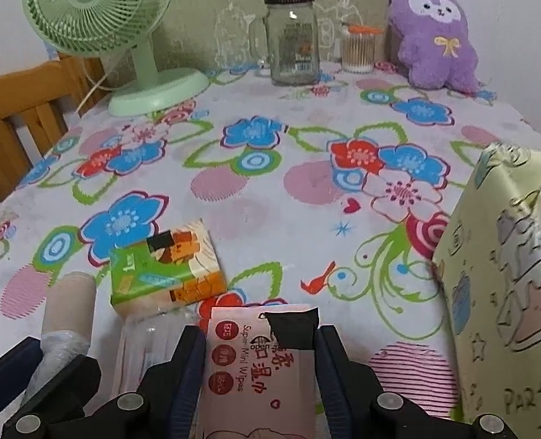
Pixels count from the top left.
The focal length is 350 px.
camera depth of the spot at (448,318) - 18 centimeters.
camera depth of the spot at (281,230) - 25 centimeters.
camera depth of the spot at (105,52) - 40 centimeters.
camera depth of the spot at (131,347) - 19 centimeters.
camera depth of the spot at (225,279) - 22 centimeters.
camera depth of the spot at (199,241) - 22 centimeters.
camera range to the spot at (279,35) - 44 centimeters.
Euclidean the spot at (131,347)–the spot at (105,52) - 40 centimeters.
